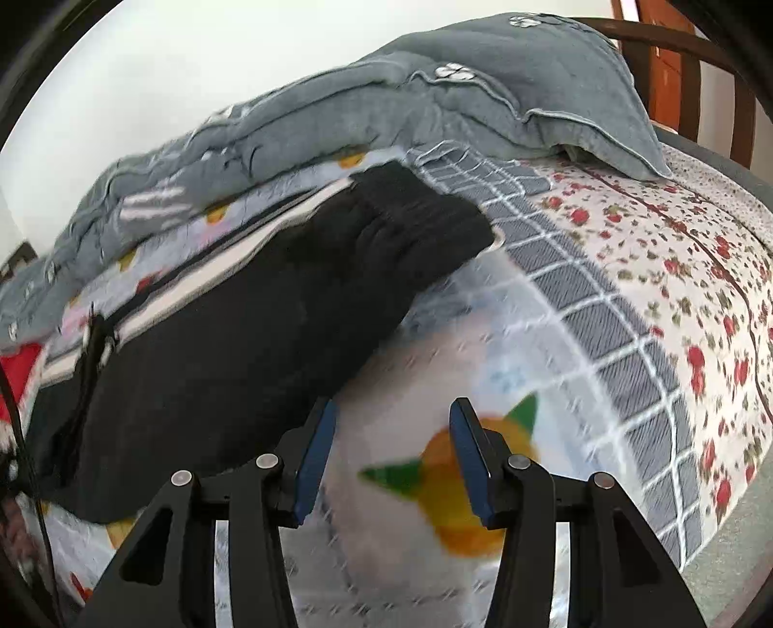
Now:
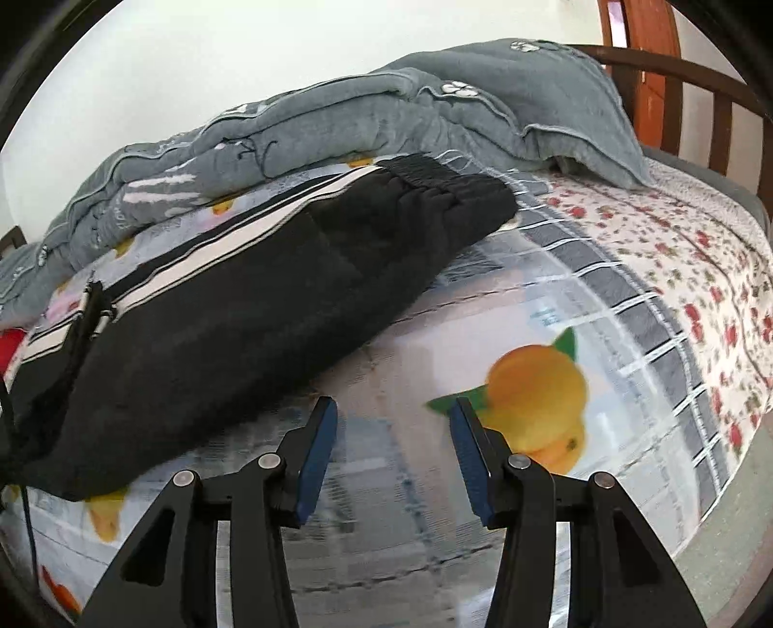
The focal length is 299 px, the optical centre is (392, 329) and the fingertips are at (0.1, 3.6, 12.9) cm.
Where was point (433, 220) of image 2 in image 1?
[387, 265]
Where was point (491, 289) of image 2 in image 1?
[453, 343]
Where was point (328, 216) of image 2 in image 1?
[297, 246]
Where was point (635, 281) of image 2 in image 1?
[631, 322]
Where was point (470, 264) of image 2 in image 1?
[439, 303]
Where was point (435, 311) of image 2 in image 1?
[394, 371]
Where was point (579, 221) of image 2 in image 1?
[579, 231]
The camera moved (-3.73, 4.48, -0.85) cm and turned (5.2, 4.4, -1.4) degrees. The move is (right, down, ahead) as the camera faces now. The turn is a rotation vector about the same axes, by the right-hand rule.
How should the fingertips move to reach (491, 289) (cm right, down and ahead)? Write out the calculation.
Match in image 1: (453, 343)
Lens distortion: small
Corrected for the turn = (453, 343) rotated by (-5.2, -4.4, 1.4) degrees = (429, 371)
Shift in y = 371 - 289 = 82 px
Pixels from centre = 371 - 329 = 42 px
Depth = (focal length * move down - pixels from centre * move ahead) / shift = (299 * 4.48 - 42 * (-0.85)) / 82 = (1339.52 - (-35.7)) / 82 = 1375.22 / 82 = 16.8 cm
Right of the camera ≈ 5.9 cm
Down from the camera ≈ -2.3 cm
Offset = (right, down, depth) - fingertips = (5.9, -2.3, 16.8) - (0.1, 3.6, 12.9) = (5.8, -5.9, 3.9) cm
Would closing now pinch that exact spot? no
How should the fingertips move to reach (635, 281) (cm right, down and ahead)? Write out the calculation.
Match in image 1: (631, 322)
Lens distortion: too large to triangulate
Depth by eye ≈ 15.5 cm
Right of the camera ≈ 17.0 cm
Down from the camera ≈ -3.4 cm
Offset = (right, down, depth) - fingertips = (17.0, -3.4, 15.5) - (0.1, 3.6, 12.9) = (16.9, -7.0, 2.6) cm
Would closing now pinch that exact spot? no
